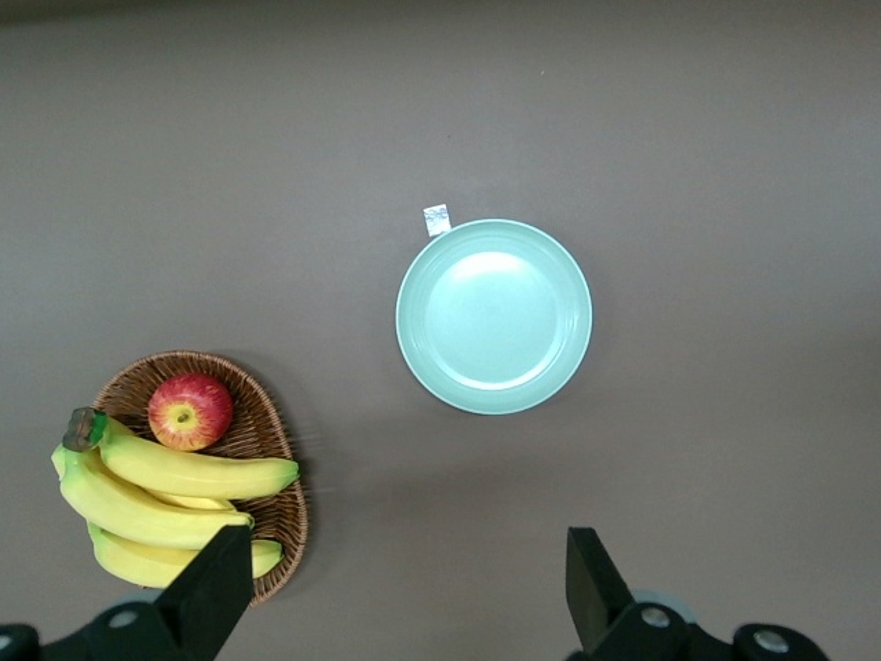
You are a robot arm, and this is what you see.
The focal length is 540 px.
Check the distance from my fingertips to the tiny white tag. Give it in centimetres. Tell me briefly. The gap is 43.1 centimeters.
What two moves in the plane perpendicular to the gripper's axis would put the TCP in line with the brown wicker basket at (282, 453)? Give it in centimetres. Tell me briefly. Go 15.4 centimeters left and 8.8 centimeters down.
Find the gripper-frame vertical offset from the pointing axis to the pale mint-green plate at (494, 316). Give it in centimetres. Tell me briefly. Move 4.9 centimeters up.
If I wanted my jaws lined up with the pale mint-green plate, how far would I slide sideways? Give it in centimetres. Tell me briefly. For the pale mint-green plate: 6.1 centimeters right.
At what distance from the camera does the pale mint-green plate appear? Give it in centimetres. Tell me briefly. Its depth is about 55.4 centimeters.
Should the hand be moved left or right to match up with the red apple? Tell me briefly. Left.
